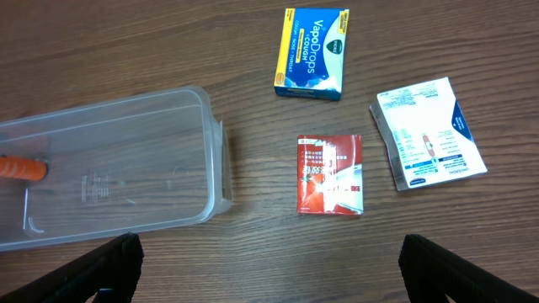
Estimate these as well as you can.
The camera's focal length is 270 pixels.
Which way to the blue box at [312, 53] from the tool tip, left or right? right
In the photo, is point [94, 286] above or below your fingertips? below
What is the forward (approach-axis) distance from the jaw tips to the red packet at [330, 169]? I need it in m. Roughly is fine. 0.19 meters
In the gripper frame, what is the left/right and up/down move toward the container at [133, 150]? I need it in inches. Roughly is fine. left: 7 inches, then down: 3 inches
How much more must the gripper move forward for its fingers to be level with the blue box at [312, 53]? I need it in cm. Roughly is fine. 28 centimeters
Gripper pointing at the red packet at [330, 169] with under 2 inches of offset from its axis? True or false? false
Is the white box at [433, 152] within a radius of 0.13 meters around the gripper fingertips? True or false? false
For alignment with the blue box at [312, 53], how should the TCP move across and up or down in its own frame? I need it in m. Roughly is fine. right: 0.05 meters, then up: 0.04 meters
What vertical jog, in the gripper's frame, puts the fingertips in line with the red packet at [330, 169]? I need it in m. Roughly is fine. down: 0.07 meters
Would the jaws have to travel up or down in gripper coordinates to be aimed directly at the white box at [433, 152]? down
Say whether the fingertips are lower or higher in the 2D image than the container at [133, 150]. lower
